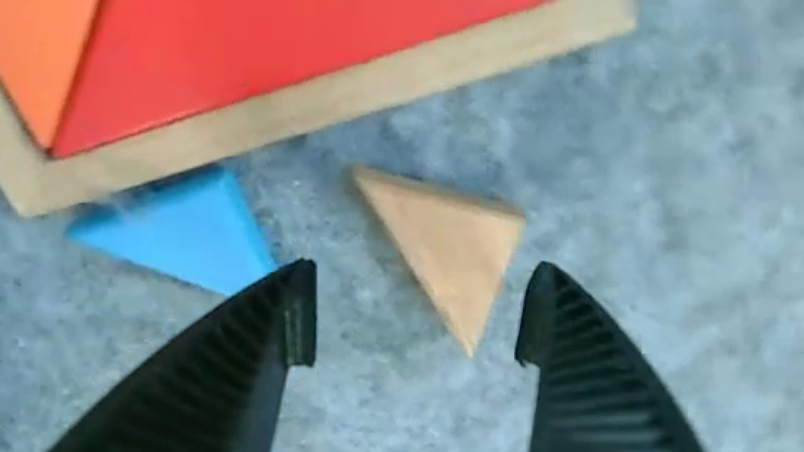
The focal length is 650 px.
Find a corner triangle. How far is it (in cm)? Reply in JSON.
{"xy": [181, 229], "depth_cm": 12.4}
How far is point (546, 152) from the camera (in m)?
0.132
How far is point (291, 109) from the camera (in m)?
0.117
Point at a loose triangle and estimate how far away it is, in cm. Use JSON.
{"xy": [448, 245], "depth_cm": 12.8}
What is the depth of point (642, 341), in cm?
14.9
